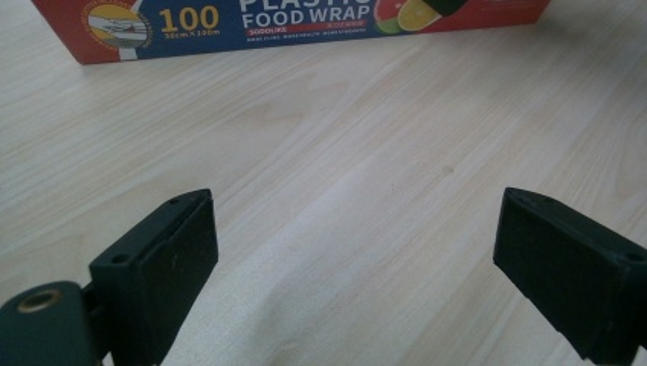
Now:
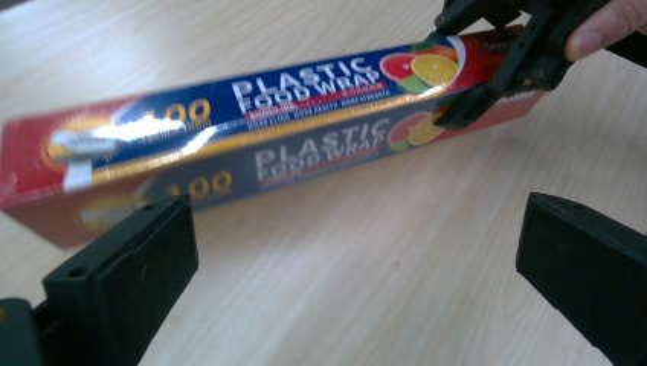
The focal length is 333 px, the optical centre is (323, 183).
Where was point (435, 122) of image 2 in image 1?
moved
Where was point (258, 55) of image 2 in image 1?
out of view
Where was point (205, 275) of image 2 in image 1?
[220, 148]
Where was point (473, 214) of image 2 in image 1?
[555, 125]
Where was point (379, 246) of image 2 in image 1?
[431, 144]
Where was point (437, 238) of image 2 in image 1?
[505, 145]
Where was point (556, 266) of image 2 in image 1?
on the gripper
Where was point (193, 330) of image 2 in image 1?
hidden
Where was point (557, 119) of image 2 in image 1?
out of view
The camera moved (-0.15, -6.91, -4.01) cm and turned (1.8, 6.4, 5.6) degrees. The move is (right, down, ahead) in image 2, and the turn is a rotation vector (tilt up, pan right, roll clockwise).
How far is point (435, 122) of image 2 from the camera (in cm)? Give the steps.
Match in image 1: it moved, so can't triangulate
Estimated depth: about 22.9 cm
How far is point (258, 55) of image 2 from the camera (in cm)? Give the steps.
Match in image 1: out of view, so can't triangulate
Estimated depth: about 33.8 cm
